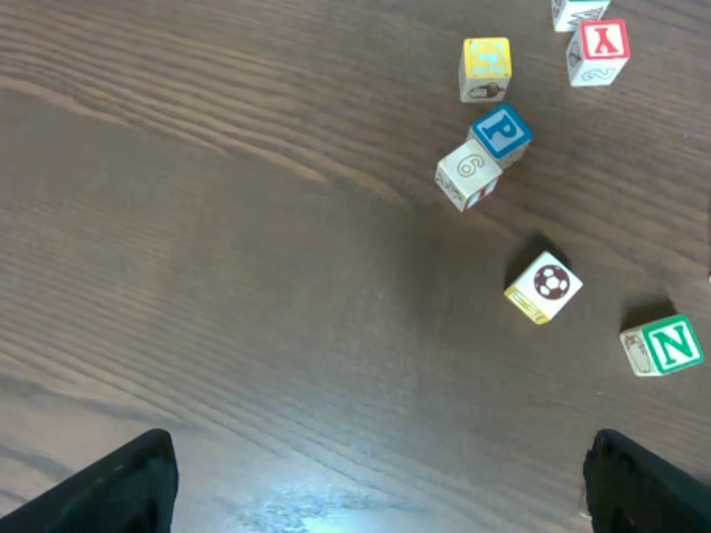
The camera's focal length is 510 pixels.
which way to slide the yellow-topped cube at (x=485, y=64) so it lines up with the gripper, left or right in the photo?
Left.
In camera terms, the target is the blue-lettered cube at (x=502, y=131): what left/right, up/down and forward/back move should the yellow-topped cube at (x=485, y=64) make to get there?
Right by 0.9 cm, down by 4.8 cm and back by 1.1 cm.
